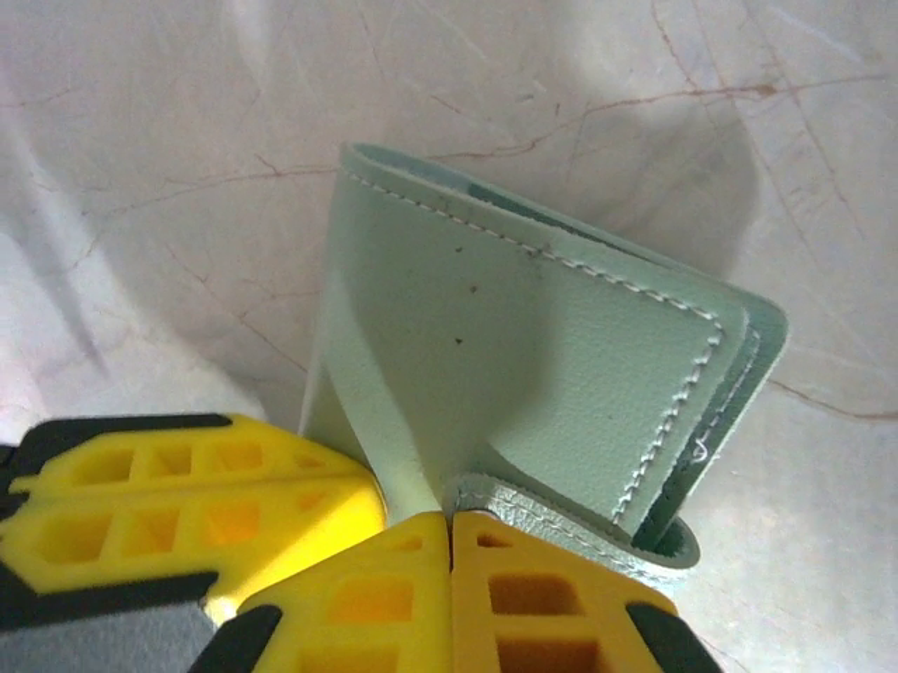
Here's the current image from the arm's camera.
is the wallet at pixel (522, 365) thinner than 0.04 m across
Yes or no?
no
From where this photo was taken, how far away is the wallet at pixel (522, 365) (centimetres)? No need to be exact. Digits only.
8
